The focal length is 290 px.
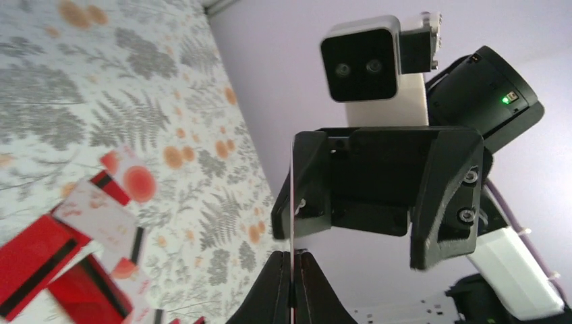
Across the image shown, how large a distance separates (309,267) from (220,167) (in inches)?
21.39

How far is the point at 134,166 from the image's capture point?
1.359 feet

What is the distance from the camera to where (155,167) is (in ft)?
1.472

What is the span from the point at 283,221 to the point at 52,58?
1.291 ft

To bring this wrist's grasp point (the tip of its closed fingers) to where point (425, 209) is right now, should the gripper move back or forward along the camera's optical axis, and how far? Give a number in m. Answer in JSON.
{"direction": "forward", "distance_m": 0.019}

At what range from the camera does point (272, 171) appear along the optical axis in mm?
827

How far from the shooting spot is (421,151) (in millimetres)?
161

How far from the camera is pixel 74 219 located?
1.055 feet

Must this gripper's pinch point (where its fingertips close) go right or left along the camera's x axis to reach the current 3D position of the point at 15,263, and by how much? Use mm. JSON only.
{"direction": "left", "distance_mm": 252}

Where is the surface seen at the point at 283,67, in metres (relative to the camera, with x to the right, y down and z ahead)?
(-0.009, -0.244, 0.764)

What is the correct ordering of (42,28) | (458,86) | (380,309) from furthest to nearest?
1. (380,309)
2. (42,28)
3. (458,86)

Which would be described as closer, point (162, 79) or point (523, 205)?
point (162, 79)

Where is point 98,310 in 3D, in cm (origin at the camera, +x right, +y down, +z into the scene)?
(-20.6, 16.3, 31.6)

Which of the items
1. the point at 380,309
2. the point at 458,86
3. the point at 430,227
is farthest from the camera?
the point at 380,309

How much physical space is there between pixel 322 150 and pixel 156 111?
0.402 m

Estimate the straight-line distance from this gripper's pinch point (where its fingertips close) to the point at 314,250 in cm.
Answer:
79.0

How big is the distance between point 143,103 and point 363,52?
16.17 inches

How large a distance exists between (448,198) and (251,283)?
52.6cm

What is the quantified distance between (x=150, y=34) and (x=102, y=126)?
234mm

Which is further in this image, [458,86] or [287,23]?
[287,23]

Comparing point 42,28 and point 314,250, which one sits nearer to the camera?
point 42,28

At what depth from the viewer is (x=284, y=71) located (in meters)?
0.765

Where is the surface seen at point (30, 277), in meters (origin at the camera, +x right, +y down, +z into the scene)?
(-0.243, 0.109, 0.273)

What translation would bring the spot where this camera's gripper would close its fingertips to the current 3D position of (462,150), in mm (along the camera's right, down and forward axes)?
(81, -39, 41)

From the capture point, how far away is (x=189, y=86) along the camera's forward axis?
23.27 inches

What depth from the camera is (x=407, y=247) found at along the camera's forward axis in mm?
748

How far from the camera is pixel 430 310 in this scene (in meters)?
0.428
